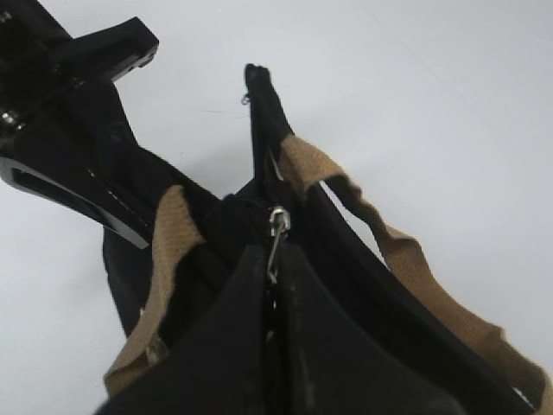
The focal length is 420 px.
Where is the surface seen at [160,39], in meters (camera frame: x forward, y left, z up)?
(0.424, 0.117, 0.151)

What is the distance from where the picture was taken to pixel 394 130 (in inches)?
15.29

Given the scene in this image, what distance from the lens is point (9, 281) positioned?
0.304 meters

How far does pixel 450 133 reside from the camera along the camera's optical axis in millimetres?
391

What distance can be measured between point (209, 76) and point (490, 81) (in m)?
0.278

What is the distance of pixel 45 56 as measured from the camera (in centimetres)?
17.8

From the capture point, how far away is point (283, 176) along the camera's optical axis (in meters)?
0.148

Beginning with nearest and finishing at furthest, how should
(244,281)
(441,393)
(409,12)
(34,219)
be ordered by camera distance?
1. (441,393)
2. (244,281)
3. (34,219)
4. (409,12)

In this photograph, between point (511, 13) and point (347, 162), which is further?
point (511, 13)

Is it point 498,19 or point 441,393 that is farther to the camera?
point 498,19

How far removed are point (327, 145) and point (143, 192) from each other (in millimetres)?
232

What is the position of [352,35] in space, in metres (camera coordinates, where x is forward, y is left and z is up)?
(0.444, -0.078, 0.162)

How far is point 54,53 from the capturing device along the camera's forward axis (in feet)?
0.596

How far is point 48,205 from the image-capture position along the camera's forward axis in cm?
33.2

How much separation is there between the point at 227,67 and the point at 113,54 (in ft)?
0.694

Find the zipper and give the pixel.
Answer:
(276,226)

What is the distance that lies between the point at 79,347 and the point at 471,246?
298 millimetres

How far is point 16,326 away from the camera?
29.1 cm
